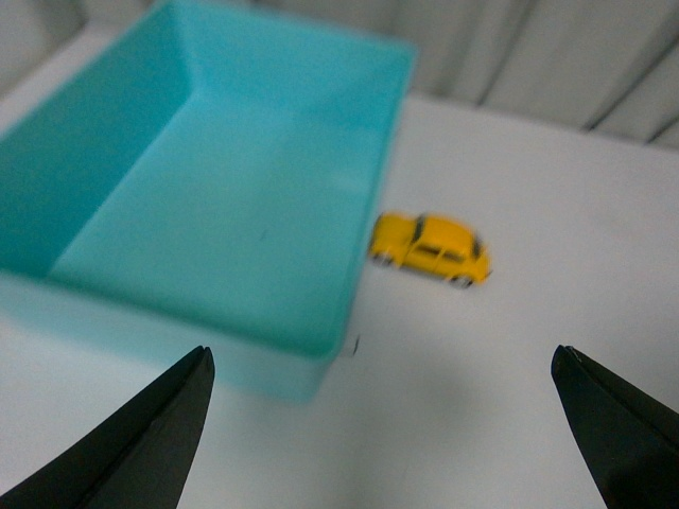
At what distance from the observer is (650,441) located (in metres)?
0.073

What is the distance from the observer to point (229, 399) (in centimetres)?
29.6

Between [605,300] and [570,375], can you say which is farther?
[605,300]

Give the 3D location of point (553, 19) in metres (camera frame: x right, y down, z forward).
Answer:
(0.214, -0.241, 0.418)

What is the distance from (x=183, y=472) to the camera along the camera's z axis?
0.282 ft

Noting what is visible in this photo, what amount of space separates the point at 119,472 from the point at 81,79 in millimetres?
336

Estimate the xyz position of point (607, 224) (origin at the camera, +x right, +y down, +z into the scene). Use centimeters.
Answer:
(29.4, -4.0, 46.1)

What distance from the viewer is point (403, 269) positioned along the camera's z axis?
0.387 meters

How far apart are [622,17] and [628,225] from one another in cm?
21.0

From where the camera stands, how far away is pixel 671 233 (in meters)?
0.464

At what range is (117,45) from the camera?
1.106ft

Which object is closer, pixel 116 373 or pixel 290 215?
pixel 116 373

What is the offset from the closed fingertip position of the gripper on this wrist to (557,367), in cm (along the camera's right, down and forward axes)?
(4.4, 0.4, -0.1)

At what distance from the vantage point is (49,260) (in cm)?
31.8

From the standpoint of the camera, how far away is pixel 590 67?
1.475ft

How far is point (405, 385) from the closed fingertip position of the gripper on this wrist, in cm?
23.5

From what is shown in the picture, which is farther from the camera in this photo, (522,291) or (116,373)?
(522,291)

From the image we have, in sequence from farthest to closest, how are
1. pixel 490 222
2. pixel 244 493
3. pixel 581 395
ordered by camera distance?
pixel 490 222
pixel 244 493
pixel 581 395

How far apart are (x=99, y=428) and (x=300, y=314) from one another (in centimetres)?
27.1

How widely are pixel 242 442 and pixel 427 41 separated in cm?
43.6

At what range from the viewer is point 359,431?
0.972 feet

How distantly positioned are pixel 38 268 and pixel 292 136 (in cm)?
27.3

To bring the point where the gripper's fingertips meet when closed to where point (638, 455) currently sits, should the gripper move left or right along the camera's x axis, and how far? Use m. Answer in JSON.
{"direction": "right", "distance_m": 0.045}

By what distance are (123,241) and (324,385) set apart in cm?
21.0

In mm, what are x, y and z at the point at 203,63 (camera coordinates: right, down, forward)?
(-140, -203, 431)

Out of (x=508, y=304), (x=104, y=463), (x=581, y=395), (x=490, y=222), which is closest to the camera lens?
(x=104, y=463)

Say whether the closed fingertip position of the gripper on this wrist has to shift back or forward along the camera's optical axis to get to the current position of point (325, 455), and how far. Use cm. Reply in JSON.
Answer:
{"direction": "forward", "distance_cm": 18.2}
